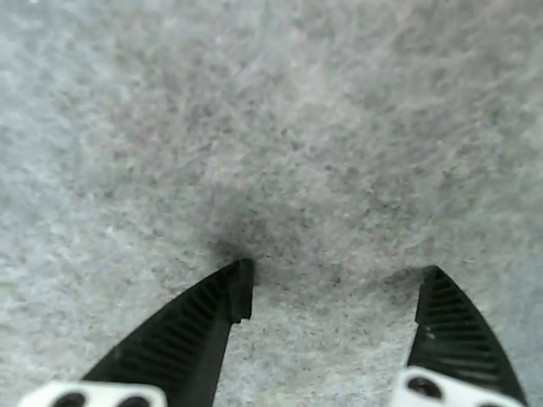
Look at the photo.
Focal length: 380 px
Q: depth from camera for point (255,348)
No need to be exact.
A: 160 millimeters
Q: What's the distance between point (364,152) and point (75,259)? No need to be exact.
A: 95 millimeters
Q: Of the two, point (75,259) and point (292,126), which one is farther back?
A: point (75,259)
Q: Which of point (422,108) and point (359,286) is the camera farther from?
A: point (359,286)
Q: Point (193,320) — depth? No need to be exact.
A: 97 millimeters
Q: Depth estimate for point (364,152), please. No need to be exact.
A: 104 millimeters
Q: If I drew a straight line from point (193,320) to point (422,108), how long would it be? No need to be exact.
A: 78 millimeters
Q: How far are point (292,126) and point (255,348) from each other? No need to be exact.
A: 102 millimeters
